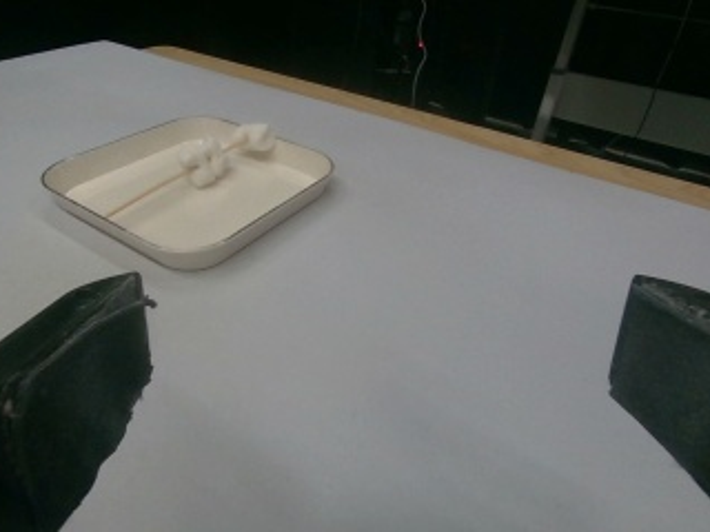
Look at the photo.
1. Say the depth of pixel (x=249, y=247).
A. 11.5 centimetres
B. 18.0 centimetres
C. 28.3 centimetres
C.
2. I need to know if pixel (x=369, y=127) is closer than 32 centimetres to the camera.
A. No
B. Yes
A.
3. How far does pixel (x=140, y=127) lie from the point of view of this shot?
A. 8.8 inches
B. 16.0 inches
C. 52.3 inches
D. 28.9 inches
B.
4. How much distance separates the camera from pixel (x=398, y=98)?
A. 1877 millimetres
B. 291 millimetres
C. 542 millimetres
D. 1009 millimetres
A.
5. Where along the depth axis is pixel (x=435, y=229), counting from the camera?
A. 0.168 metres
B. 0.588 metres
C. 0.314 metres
C.
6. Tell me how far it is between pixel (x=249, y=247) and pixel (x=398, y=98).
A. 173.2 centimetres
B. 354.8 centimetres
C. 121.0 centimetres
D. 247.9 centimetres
A.
